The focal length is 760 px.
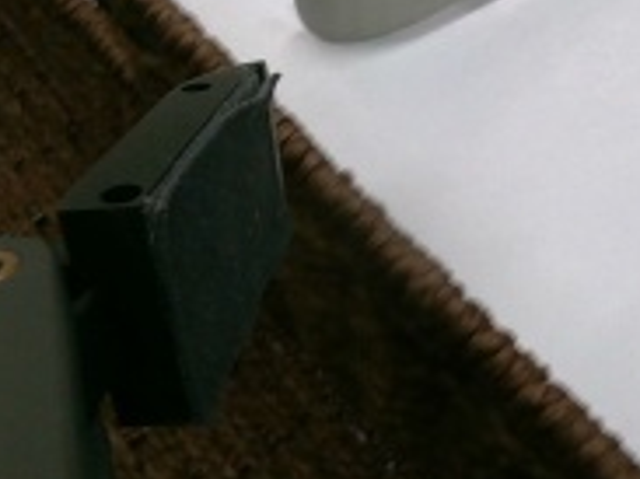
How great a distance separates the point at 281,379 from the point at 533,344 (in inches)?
3.03

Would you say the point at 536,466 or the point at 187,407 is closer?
the point at 187,407

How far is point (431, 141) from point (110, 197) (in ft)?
0.64

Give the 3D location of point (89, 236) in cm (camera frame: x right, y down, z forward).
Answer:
(-2.2, -0.1, 8.3)

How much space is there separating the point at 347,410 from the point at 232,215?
140 mm

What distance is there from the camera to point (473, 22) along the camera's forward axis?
0.29 metres

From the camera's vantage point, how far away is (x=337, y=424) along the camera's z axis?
22.7 centimetres

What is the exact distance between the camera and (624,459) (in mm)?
104

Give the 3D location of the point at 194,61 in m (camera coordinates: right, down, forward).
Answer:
(-0.022, -0.033, 0.145)

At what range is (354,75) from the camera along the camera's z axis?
0.28 m

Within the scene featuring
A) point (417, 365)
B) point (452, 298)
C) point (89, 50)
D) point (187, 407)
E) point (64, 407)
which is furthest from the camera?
point (89, 50)

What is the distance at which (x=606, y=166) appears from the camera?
0.26m

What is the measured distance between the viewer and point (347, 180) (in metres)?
0.13

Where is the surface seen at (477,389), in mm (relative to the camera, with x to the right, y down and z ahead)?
(26, 25, 124)

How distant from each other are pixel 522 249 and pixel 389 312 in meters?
0.12

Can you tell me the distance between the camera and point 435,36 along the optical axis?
292 mm

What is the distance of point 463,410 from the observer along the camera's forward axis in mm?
137

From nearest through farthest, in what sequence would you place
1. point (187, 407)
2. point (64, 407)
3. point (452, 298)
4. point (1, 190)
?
point (64, 407) < point (187, 407) < point (452, 298) < point (1, 190)

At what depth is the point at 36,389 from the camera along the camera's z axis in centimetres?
6.7

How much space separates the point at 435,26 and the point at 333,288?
170 mm

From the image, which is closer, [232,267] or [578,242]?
[232,267]

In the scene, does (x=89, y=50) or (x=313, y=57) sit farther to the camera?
(x=313, y=57)

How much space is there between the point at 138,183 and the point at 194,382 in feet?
0.07
